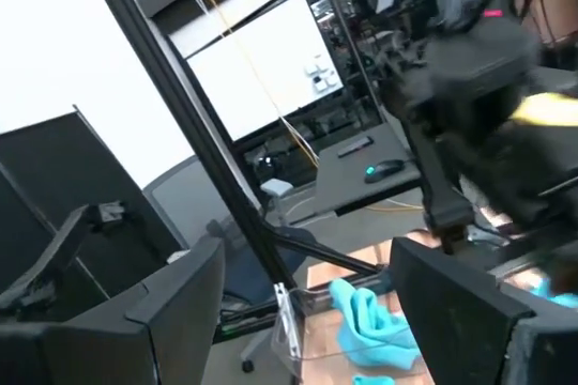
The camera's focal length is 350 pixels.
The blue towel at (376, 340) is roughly eleven centimetres across.
